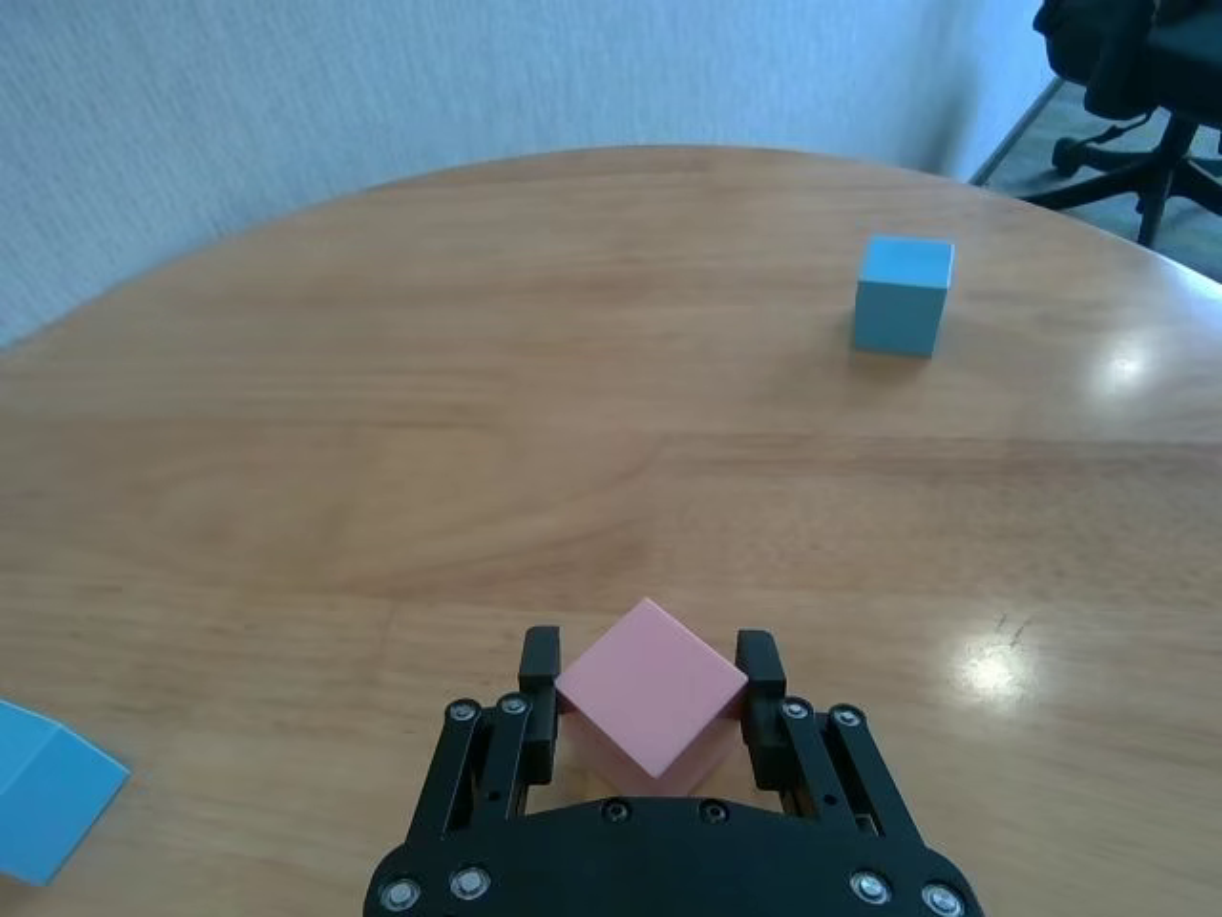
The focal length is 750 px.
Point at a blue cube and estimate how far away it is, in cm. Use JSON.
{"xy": [905, 272], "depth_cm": 26.0}
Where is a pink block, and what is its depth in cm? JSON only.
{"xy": [652, 696], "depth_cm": 16.1}
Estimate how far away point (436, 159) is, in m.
0.530
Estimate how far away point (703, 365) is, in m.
0.286
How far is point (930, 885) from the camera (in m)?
0.094
